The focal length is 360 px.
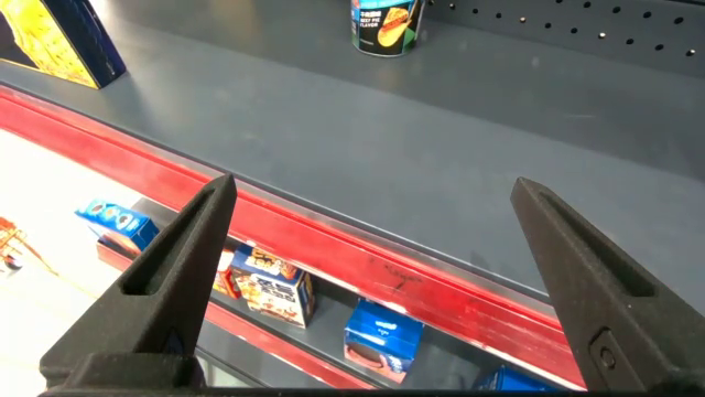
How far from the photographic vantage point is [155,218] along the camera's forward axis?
640 mm

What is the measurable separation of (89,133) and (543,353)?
36.8 cm

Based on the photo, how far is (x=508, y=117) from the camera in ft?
1.01

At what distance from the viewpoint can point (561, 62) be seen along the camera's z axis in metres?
0.36

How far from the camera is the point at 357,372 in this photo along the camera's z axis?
1.809 feet

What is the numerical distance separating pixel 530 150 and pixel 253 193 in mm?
215

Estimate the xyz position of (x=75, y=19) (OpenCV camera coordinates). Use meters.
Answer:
(-0.220, -0.140, 0.284)

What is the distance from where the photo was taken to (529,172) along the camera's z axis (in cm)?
27.1

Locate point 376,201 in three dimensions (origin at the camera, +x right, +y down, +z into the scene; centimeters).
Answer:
(1.7, 0.4, 25.1)

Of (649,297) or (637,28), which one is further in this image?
(637,28)

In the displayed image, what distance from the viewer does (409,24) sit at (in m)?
0.33

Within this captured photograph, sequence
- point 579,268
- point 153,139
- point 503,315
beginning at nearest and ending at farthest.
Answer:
point 579,268, point 503,315, point 153,139

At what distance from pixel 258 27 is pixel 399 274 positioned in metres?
0.31

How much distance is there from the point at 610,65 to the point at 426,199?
270mm

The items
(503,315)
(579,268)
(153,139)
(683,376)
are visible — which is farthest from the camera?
(153,139)

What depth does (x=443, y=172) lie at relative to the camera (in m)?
0.27

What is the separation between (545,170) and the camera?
272 millimetres

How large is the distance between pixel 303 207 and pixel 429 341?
441mm

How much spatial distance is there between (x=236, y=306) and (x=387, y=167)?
0.45 meters

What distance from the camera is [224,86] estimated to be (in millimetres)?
325

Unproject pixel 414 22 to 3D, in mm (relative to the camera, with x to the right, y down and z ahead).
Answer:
(58, -162, 338)

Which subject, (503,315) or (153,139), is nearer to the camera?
(503,315)

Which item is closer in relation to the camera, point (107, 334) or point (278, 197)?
point (107, 334)
